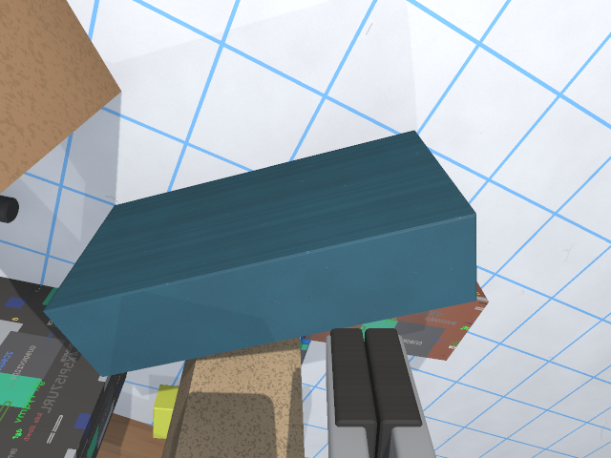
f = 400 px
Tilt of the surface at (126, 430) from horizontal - 90°
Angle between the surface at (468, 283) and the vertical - 90°
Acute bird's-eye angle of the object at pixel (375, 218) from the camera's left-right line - 14°
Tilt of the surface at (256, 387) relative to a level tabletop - 90°
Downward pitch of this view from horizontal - 55°
